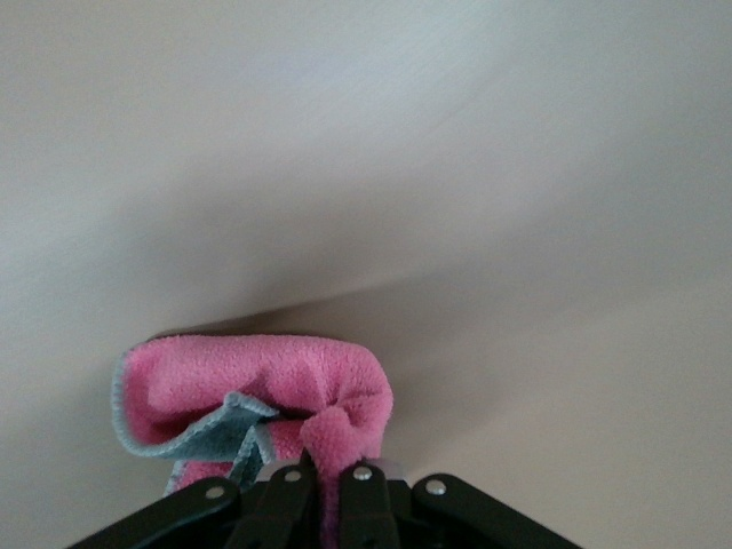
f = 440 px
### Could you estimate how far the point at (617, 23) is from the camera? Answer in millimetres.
173

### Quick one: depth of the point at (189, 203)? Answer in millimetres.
183

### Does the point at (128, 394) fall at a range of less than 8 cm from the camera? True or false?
False

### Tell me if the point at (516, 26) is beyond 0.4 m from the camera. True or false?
False

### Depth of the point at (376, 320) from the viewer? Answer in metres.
0.202

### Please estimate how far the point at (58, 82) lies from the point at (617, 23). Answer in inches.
8.6

